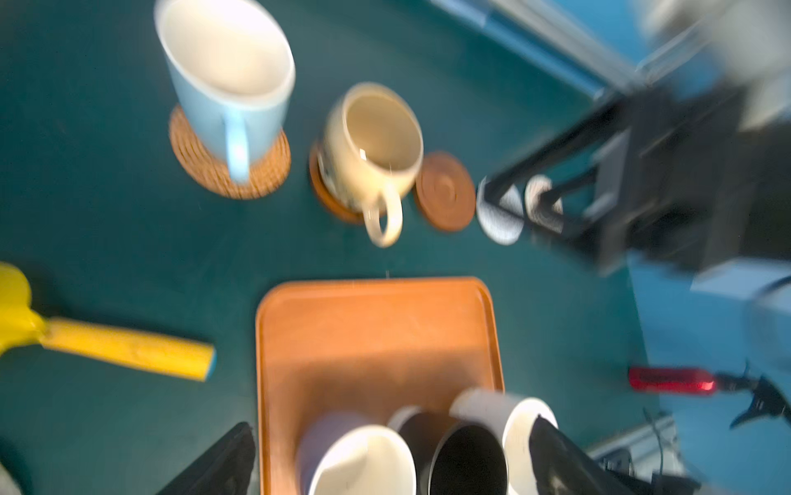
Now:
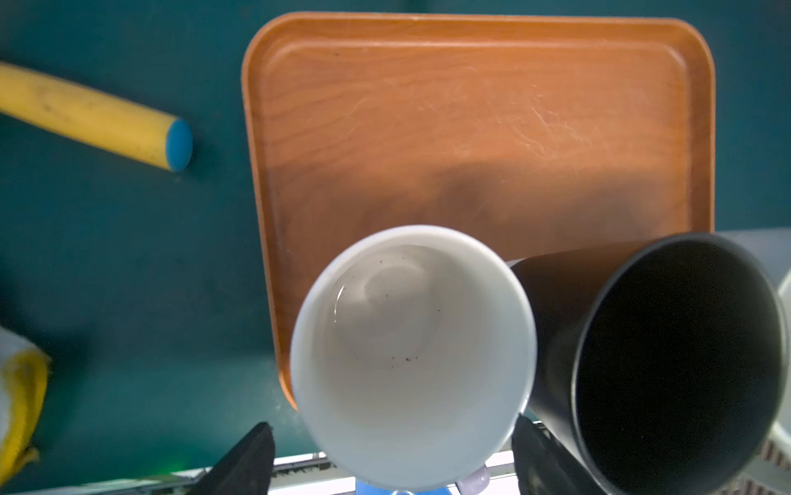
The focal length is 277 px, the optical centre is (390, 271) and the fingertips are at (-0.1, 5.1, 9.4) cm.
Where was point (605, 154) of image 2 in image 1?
[449, 340]
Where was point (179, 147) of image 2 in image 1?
[212, 365]
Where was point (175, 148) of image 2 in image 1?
[211, 367]
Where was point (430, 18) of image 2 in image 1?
[360, 282]
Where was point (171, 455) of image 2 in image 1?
out of view
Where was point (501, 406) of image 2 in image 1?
out of view
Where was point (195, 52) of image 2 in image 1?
[223, 300]
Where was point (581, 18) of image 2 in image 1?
[432, 279]
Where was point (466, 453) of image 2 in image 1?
out of view
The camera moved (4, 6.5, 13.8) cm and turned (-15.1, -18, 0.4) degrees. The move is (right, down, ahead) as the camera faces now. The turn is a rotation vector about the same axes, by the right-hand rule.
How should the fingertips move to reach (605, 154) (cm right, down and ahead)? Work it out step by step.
In image 1: (449, 340)
Lens distortion: small, but non-square pixels can throw off triangulation
Estimated depth ~ 18.7 cm
Right of the camera ~ 14.6 cm
Down from the camera ~ -7.4 cm
Offset = (right, down, depth) - fingertips = (14.6, -7.4, 18.7) - (-0.1, 5.1, 9.4) = (14.7, -12.5, 9.3) cm
Would the fingertips close on that exact spot? no
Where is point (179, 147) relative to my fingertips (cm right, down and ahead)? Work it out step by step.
In image 1: (212, 365)
Lens distortion: small
Without the rotation = (212, 365) rotated by (15.1, 18, -0.4) degrees = (323, 282)
Disparity in x = 323 - 179 = 144 px
Pixels from centre = 323 - 390 = -67 px
Depth = (focal length * move right - pixels from centre * move ahead) / disparity = (277 * 4 - (-67) * 13.8) / 144 = (1108 - (-924.6)) / 144 = 2032.6 / 144 = 14.1 cm
Right of the camera ~ -10.7 cm
Down from the camera ~ -6.0 cm
Offset = (right, down, depth) - fingertips = (-10.7, -6.0, 14.1) - (-0.1, 5.1, 9.4) = (-10.6, -11.1, 4.7) cm
Would the fingertips close on that exact spot? no
